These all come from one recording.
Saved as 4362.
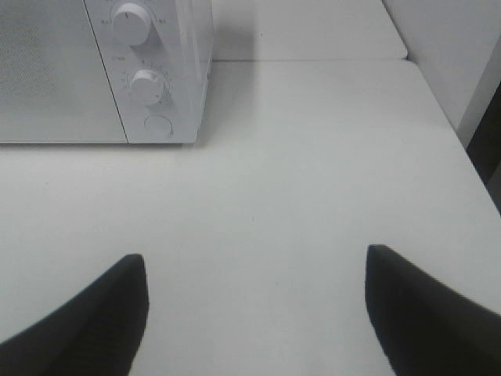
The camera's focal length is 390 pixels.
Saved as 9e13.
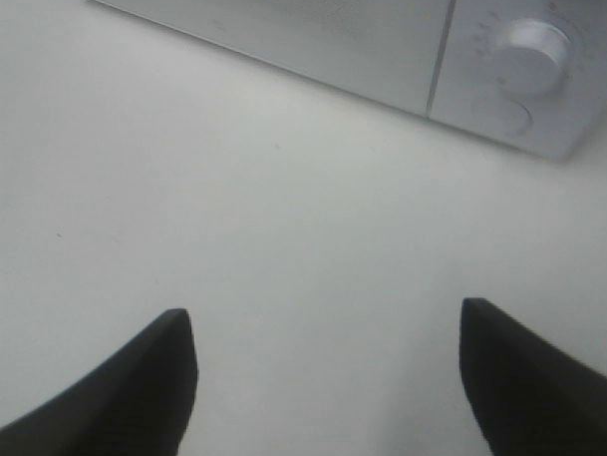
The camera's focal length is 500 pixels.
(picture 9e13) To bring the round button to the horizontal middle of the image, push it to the left.
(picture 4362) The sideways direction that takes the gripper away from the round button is right.
